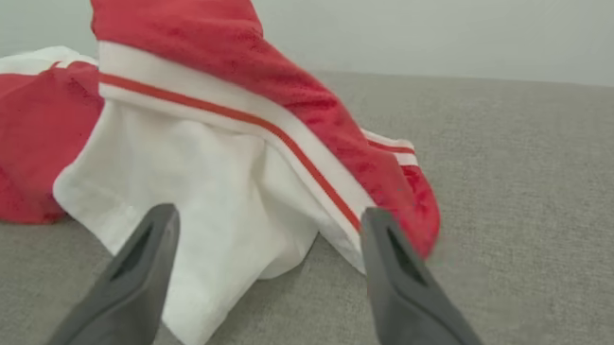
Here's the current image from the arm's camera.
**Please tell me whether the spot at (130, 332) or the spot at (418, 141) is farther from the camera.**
spot at (418, 141)

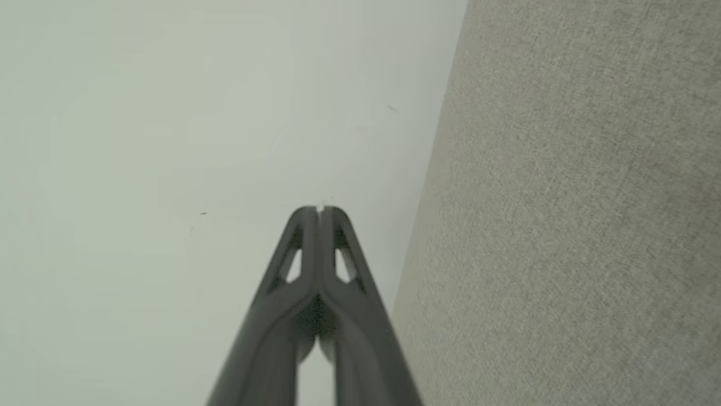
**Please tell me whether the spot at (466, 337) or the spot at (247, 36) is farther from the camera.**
spot at (247, 36)

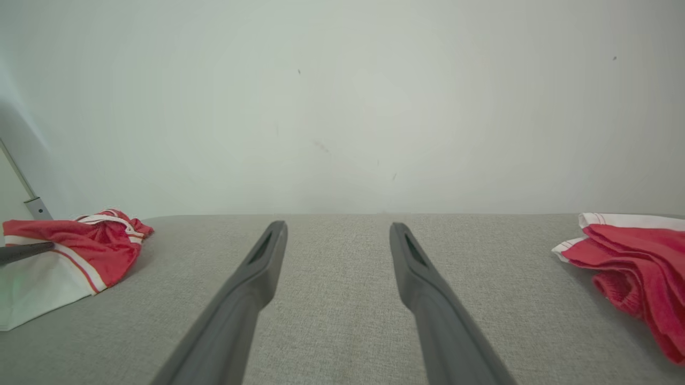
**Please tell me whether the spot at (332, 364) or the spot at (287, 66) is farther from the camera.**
spot at (287, 66)

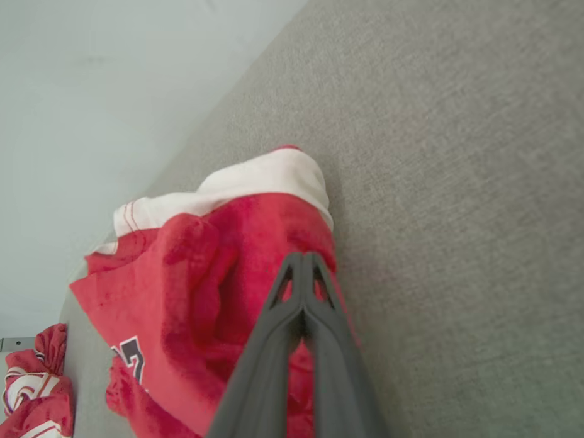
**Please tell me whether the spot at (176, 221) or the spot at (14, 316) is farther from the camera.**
spot at (14, 316)

